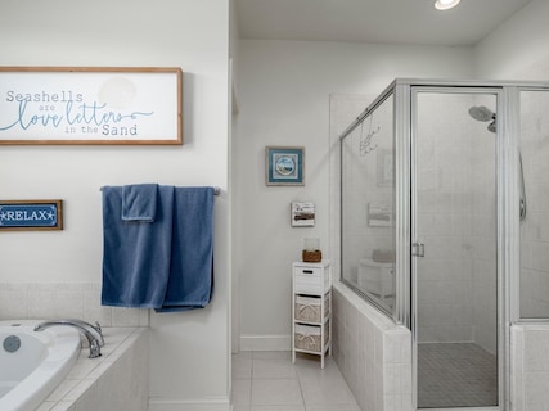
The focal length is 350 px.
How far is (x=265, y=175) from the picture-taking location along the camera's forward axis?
3.06m

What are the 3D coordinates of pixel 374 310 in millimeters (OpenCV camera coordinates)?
(609, 638, 2115)

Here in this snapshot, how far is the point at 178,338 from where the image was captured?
6.44 ft

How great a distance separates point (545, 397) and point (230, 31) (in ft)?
8.85

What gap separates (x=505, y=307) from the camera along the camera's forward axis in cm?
179

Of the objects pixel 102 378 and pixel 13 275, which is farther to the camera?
pixel 13 275

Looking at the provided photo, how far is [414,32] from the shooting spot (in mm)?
2957

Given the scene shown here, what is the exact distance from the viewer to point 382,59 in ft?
10.3

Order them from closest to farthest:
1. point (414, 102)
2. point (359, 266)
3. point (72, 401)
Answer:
point (72, 401)
point (414, 102)
point (359, 266)

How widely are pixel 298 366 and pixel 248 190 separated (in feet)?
4.86

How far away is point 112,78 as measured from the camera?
77.2 inches

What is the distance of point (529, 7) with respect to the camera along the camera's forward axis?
8.27 feet

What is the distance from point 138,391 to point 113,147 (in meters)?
1.31

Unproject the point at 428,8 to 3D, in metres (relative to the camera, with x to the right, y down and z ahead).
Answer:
(1.14, -1.45, 2.62)

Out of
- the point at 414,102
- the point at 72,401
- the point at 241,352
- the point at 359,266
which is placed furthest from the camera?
the point at 241,352

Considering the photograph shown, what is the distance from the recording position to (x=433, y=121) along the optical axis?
5.97 ft

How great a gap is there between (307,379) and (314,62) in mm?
2586

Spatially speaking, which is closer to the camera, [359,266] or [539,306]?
[539,306]

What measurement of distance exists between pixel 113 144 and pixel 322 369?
2126mm

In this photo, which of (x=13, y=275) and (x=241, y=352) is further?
(x=241, y=352)

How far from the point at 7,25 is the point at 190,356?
2098 millimetres

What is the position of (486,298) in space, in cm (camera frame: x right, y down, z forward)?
(112, 49, 183)

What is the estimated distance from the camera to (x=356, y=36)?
3.02 metres
